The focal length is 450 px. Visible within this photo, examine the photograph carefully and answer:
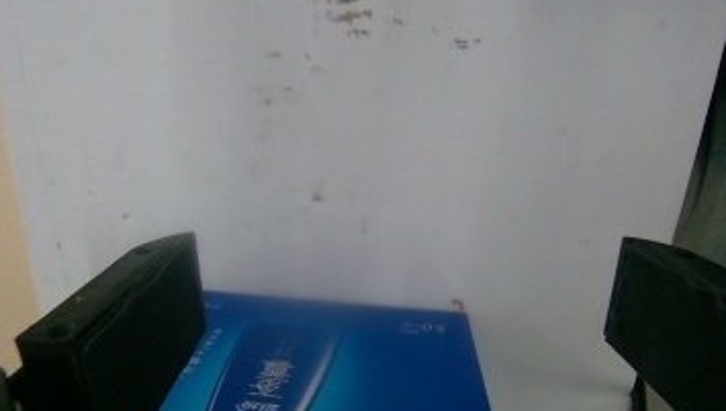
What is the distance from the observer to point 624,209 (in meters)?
0.32

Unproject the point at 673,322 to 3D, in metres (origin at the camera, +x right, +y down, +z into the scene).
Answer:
(0.055, 0.021, 0.078)

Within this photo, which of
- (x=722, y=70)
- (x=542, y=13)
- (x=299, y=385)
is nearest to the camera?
(x=299, y=385)

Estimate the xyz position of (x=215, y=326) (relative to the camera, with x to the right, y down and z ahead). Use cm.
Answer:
(-10.3, 8.4, 30.6)

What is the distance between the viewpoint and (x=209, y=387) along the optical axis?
0.796ft

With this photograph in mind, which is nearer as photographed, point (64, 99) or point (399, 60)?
point (399, 60)

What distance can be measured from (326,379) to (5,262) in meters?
0.33

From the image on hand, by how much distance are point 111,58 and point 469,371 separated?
0.32 meters

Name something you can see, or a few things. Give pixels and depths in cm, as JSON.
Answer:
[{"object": "box", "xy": [334, 383], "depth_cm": 25.2}]

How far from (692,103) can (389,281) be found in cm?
23.8

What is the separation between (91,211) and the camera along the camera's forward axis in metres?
0.35

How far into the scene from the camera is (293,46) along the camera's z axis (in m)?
0.30

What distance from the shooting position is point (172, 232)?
34.8 centimetres

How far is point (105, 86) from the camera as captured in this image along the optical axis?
0.32 metres

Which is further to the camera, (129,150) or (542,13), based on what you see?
(129,150)

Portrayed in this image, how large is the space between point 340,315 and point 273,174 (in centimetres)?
11.6

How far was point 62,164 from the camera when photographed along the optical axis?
0.34m

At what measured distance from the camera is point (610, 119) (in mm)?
300
